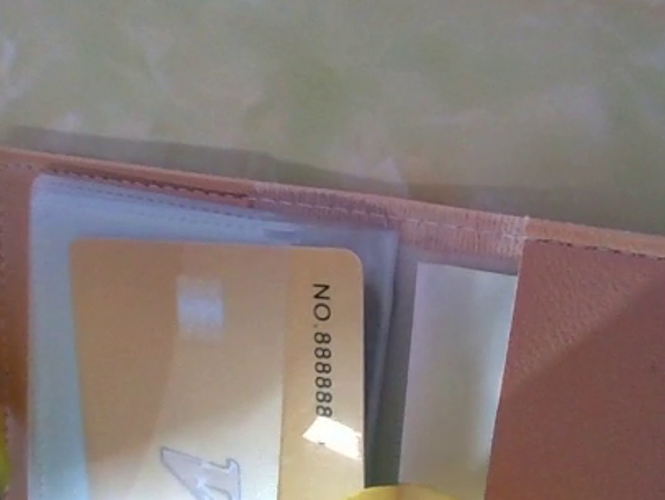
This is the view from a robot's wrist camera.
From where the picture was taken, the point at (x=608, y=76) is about 3.3 inches away.
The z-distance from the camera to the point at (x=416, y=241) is 3.8 inches.
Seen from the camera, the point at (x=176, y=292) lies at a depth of 4.4 inches.
